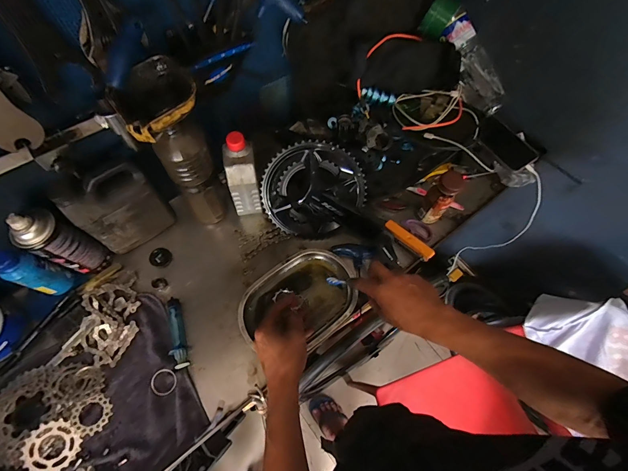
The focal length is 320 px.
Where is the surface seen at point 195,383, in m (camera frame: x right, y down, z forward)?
(-0.200, 0.250, 0.534)

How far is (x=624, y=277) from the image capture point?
740mm

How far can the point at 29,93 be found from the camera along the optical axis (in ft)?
1.237

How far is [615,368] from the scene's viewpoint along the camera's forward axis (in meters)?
0.673

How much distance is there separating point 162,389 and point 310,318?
270 millimetres

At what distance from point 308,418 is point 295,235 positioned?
931 millimetres

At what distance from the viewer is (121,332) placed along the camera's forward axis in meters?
0.556

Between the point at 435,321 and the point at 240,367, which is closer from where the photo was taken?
the point at 435,321

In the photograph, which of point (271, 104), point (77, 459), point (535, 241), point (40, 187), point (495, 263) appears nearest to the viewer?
point (40, 187)

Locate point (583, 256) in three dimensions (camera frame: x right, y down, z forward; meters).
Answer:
(0.682, 0.052, 0.804)

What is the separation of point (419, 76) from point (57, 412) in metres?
0.931

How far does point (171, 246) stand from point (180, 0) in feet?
1.377

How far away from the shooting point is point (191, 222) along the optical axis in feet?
2.189

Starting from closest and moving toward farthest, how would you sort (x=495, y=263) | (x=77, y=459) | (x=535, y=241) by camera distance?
(x=77, y=459) → (x=535, y=241) → (x=495, y=263)

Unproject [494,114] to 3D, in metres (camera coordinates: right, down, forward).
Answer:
(0.411, -0.275, 0.721)

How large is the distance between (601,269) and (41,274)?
46.19 inches

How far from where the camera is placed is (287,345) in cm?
44.4

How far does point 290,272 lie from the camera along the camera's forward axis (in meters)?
0.614

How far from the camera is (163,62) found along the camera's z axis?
1.325 ft

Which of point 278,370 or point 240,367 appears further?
point 240,367

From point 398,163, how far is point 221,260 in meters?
0.418

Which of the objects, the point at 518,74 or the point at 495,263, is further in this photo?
the point at 495,263

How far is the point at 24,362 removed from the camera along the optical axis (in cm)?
53.6
